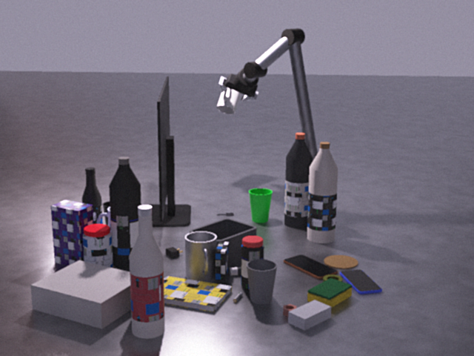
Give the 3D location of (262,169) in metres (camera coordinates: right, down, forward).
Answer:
(0.112, -0.037, 3.039)

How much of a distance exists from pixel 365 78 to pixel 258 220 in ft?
13.087

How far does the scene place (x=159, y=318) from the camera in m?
1.578

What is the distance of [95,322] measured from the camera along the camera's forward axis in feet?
5.323

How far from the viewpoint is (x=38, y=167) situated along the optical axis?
9.966 feet

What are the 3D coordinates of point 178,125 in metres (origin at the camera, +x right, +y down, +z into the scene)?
(-0.338, -0.300, 3.978)

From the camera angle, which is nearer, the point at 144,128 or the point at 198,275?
the point at 198,275

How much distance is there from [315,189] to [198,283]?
20.43 inches

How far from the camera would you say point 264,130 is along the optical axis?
152.42 inches

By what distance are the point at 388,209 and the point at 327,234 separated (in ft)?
1.424

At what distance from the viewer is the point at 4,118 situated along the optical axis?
13.655ft

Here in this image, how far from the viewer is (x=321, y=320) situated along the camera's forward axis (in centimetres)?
165.6

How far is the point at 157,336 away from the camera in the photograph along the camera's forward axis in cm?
158.4

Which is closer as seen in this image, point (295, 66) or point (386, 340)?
point (386, 340)

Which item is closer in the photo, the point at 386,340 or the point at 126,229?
the point at 386,340

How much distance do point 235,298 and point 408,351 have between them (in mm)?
452

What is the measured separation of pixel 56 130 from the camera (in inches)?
150.87
